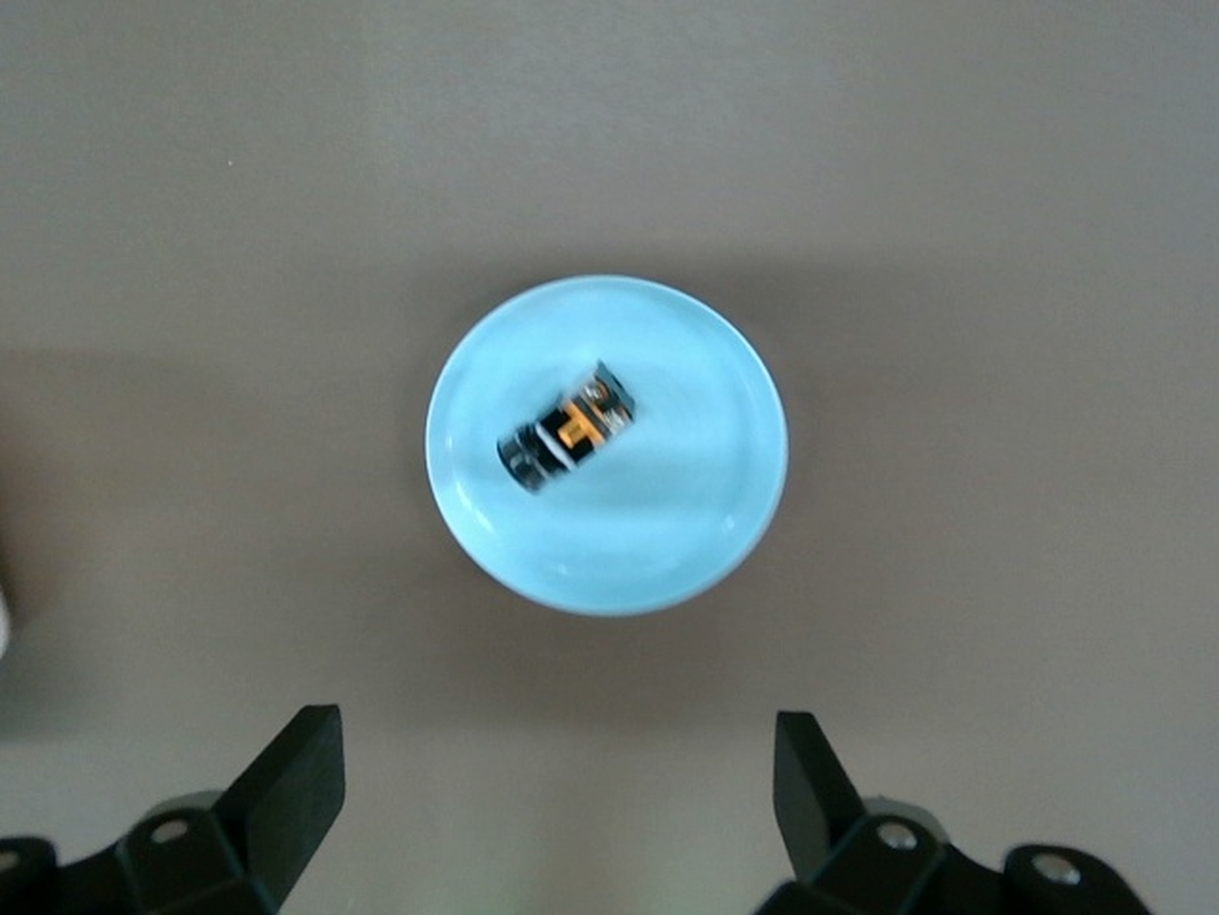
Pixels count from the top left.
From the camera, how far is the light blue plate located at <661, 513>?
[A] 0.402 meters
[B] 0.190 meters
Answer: A
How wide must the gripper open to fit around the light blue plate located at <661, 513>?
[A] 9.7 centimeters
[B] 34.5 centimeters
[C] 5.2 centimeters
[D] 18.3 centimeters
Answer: D
